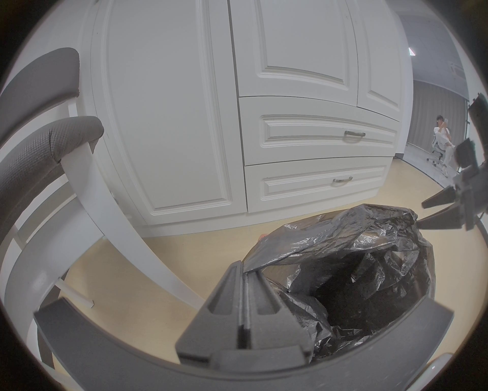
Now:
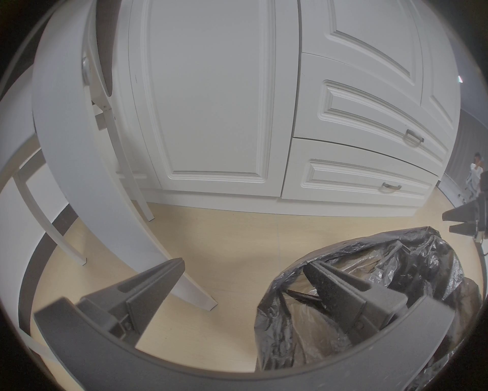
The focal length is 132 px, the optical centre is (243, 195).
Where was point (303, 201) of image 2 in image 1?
[267, 210]
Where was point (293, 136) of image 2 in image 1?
[245, 165]
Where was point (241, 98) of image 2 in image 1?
[197, 145]
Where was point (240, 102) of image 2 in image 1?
[197, 148]
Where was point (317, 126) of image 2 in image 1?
[262, 153]
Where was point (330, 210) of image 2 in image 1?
[293, 212]
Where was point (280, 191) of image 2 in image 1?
[245, 207]
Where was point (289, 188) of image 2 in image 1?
[252, 204]
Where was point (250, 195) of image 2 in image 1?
[222, 215]
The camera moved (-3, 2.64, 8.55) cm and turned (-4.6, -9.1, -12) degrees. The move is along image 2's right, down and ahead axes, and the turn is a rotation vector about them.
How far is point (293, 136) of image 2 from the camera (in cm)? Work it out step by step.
In image 1: (245, 165)
Lens distortion: too large to triangulate
Depth by eye ≈ 27.2 cm
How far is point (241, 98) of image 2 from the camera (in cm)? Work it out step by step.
In image 1: (197, 145)
Lens distortion: too large to triangulate
Depth by eye ≈ 23.6 cm
